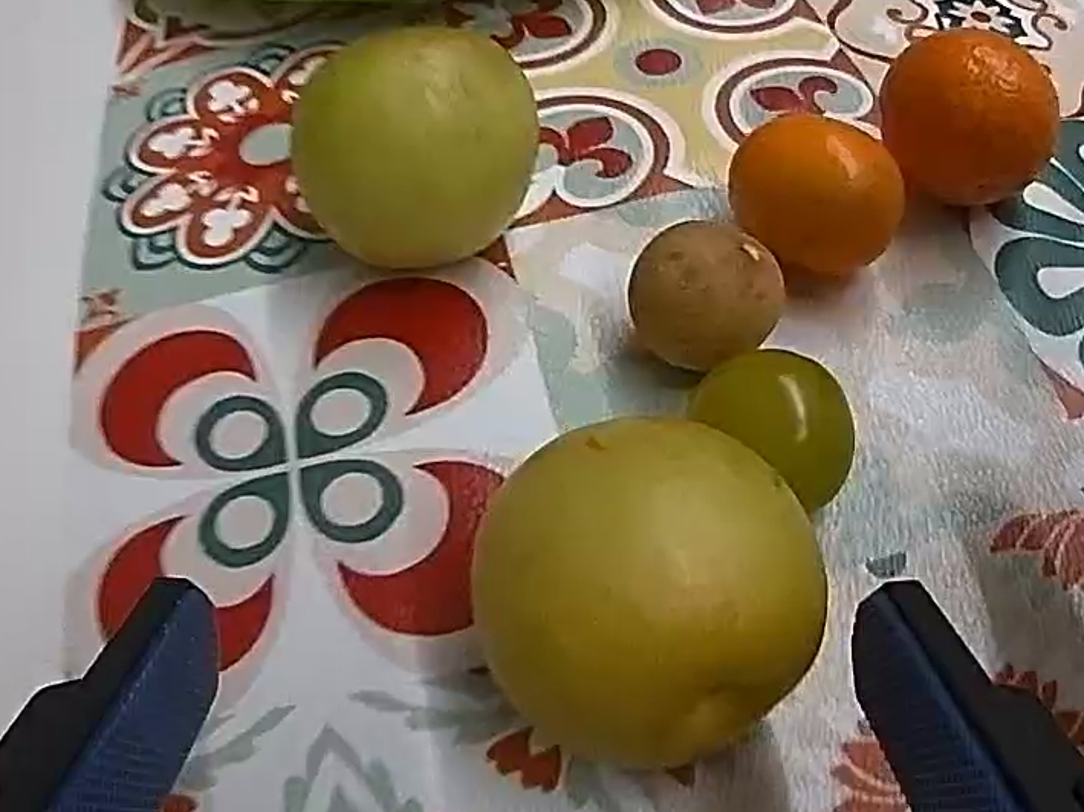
Check whether the width of the yellow pear is under 2.9 cm. (Y/N)
N
What's the range from the camera to the yellow pear in cm?
Somewhere near 10.9 cm.
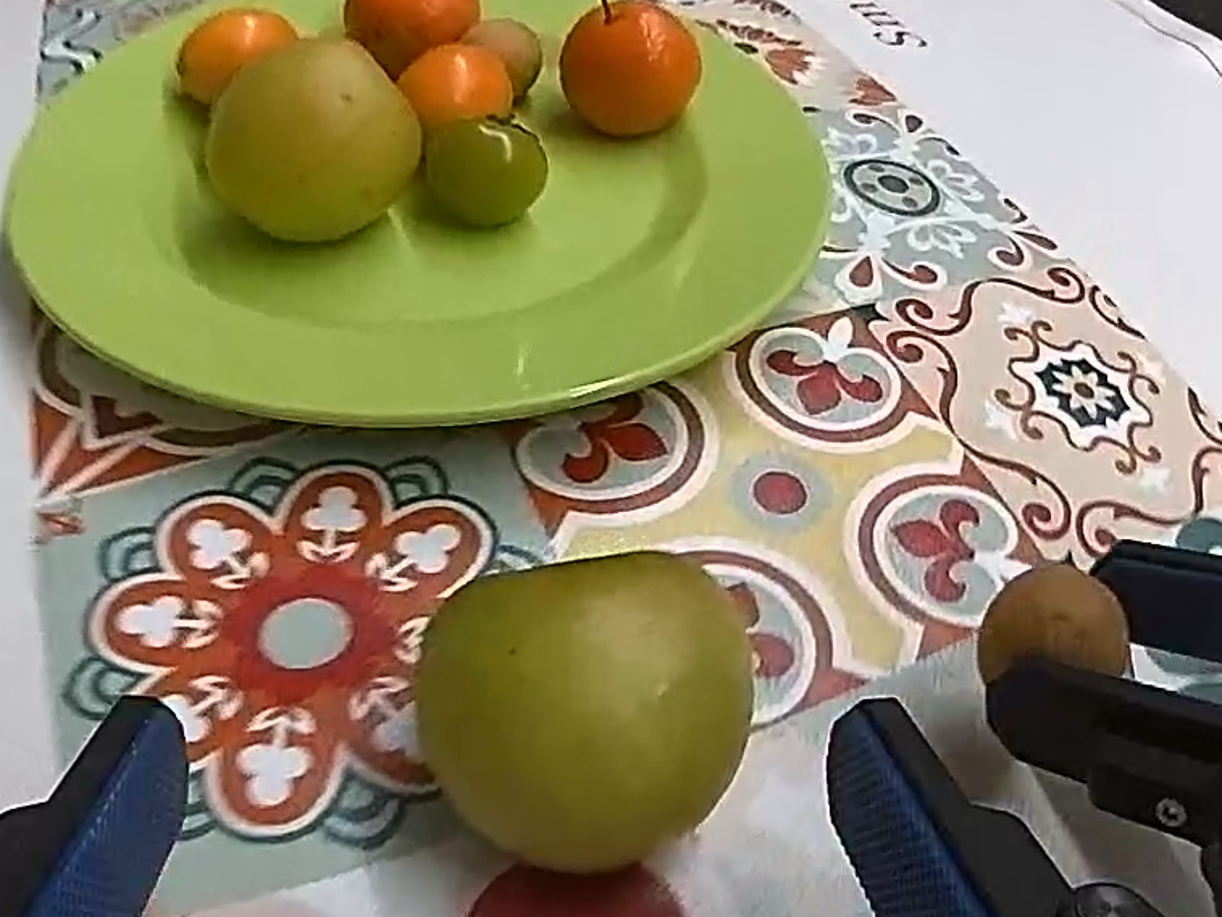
Check whether the width of the round green apple is under 6 cm. (Y/N)
Y
What's the range from the camera to the large green fruit in cm?
Somewhere near 20.9 cm.
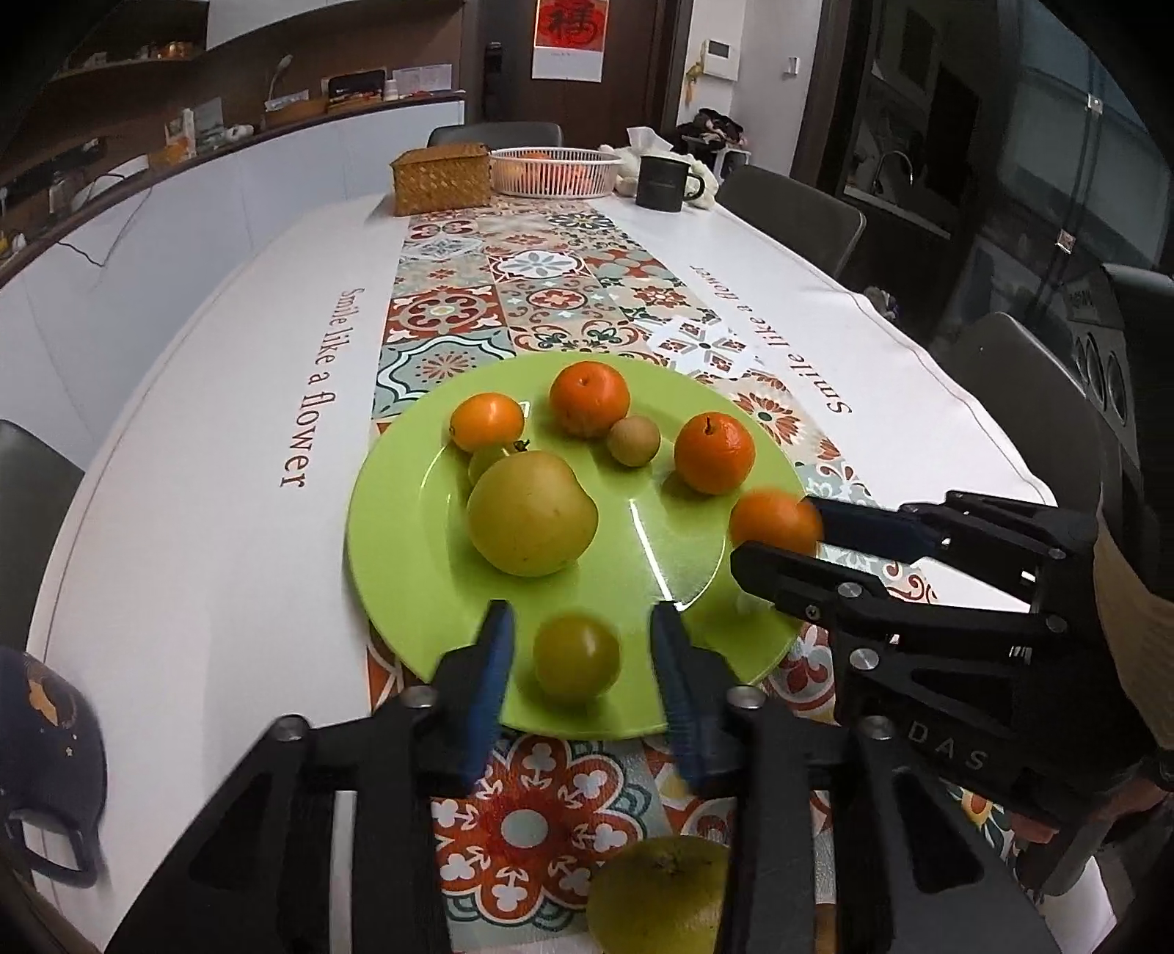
Check whether the width of the green fruit is under 5.1 cm. (Y/N)
Y
What's the range from the camera to the green plate in cm?
Somewhere near 19.1 cm.
